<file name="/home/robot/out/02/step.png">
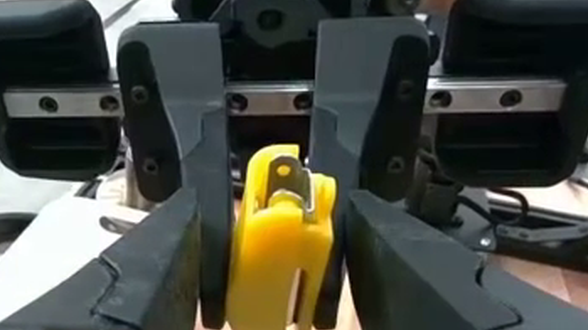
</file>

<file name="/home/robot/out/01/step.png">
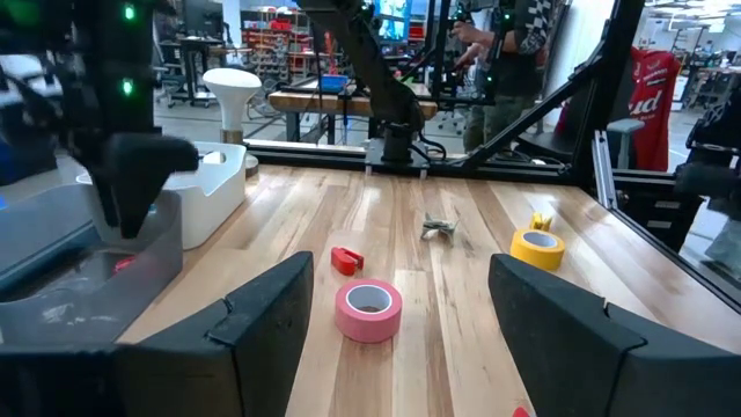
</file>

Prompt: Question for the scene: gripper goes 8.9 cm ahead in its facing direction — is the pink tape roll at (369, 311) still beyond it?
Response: Yes

